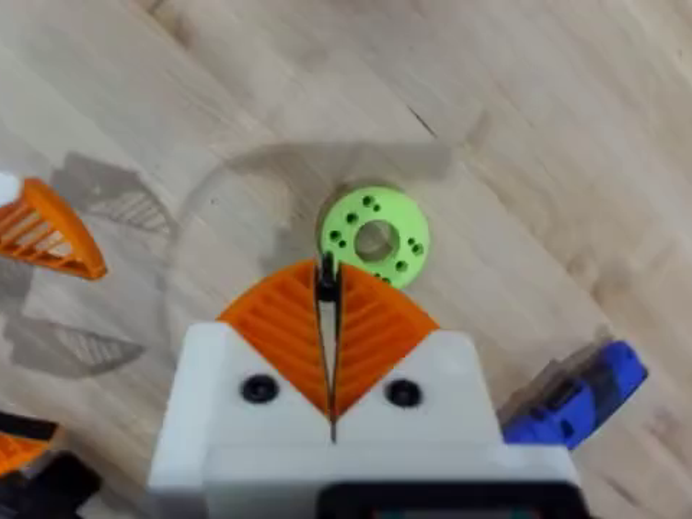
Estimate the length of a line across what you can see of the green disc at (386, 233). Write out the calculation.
Physical size ≈ 8.7 cm
Opposite edges: (331, 209), (427, 252)
Apparent size = sqrt((427 - 331)^2 + (252 - 209)^2) = 105 px
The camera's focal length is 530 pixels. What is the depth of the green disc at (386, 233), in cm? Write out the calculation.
Distance = focal length * physical size / apparent size = 530 * 8.7 / 105 = 43.9 cm
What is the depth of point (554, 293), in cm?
47.2
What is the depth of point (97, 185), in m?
0.418
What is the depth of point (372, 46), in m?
0.422
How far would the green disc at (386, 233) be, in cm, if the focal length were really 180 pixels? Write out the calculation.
Distance = focal length * physical size / apparent size = 180 * 8.7 / 105 = 14.9 cm
